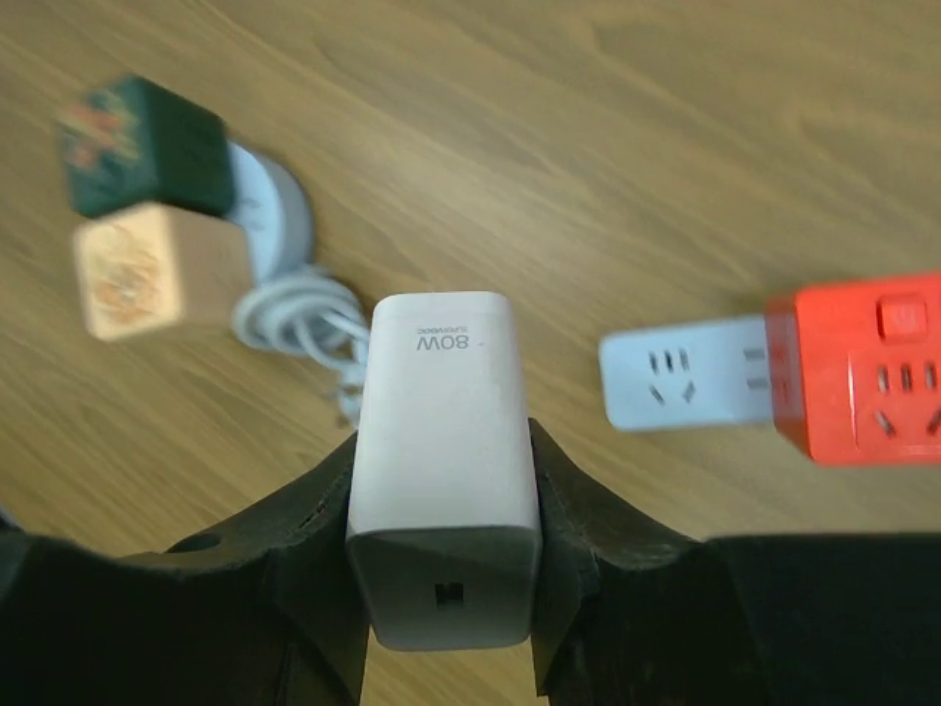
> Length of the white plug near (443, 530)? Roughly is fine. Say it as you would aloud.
Seventy-two millimetres
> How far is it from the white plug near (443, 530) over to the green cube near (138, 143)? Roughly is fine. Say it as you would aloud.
Two hundred fifty-two millimetres
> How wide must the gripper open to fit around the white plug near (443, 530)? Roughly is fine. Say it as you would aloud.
Thirty millimetres
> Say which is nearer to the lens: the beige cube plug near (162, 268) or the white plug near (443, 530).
The white plug
